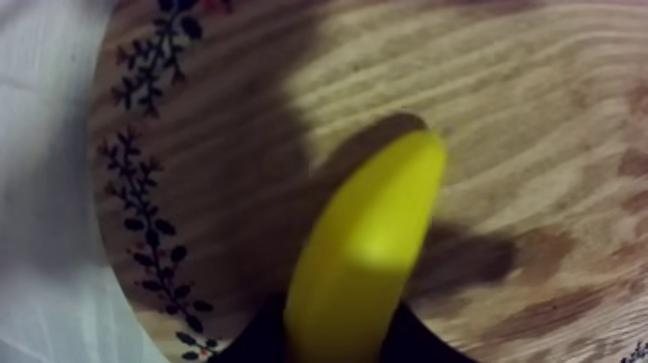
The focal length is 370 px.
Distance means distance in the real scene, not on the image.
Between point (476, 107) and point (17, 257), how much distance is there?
219mm

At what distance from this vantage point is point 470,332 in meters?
0.143

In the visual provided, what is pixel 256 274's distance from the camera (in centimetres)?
12.9

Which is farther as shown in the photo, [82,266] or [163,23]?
[82,266]

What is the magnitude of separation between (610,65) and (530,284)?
0.092m

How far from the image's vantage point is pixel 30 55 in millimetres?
106

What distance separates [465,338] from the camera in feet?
0.472

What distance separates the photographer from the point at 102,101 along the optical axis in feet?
0.345

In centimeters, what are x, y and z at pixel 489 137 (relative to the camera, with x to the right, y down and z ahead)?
(5.3, -1.5, 11.1)

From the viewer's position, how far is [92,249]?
0.454 feet

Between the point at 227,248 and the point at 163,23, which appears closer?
the point at 163,23

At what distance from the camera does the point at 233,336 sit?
0.140m

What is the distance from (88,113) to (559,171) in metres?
0.165

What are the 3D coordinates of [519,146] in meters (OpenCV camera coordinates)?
(0.065, -0.013, 0.111)

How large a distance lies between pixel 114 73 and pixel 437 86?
10.1 centimetres

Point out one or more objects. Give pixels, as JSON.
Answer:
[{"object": "banana", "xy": [363, 252]}]

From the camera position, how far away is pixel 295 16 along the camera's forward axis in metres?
0.098

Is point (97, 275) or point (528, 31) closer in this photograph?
point (528, 31)
